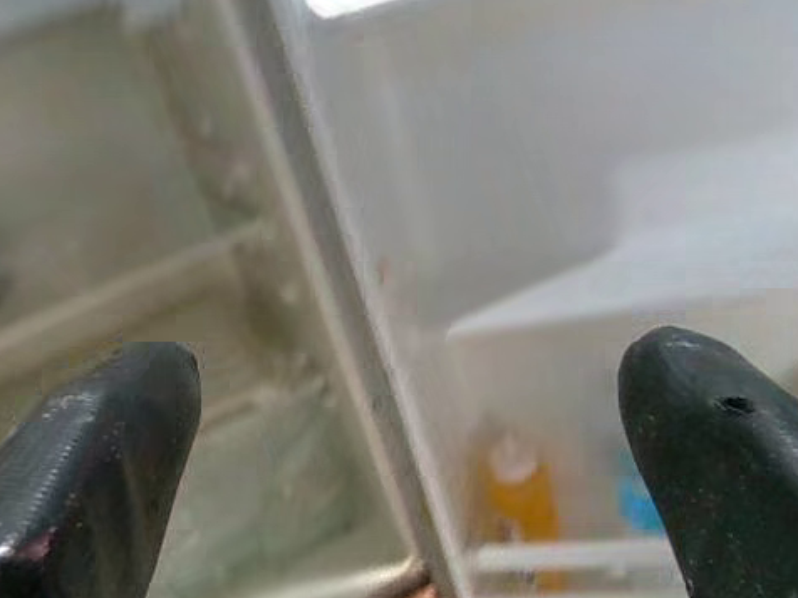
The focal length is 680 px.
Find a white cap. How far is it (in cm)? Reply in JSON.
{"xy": [510, 459], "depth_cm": 53.4}
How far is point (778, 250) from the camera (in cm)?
39.7
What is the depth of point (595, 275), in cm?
43.1
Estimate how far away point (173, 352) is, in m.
0.094
